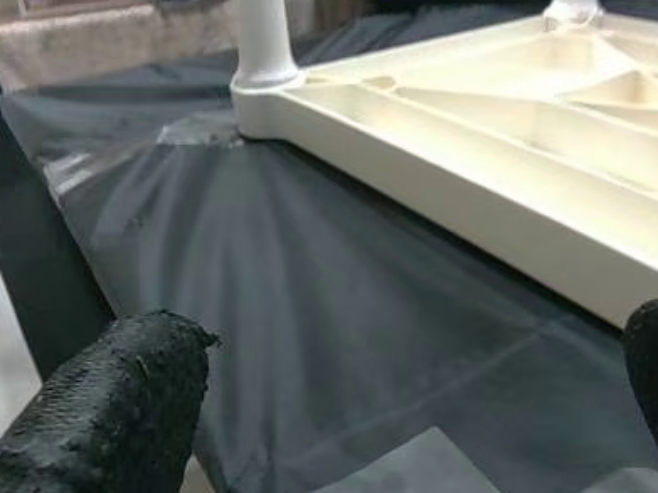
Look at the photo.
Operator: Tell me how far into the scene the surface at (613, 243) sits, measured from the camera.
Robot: Roughly 273 millimeters.
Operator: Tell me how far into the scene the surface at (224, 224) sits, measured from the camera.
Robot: Roughly 397 millimeters.
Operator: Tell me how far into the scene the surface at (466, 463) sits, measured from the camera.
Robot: Roughly 229 millimeters.
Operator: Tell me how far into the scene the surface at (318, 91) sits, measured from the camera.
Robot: Roughly 479 millimeters.
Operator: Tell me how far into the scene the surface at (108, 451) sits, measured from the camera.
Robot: Roughly 68 millimeters.
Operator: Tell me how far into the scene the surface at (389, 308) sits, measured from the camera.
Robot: Roughly 312 millimeters.
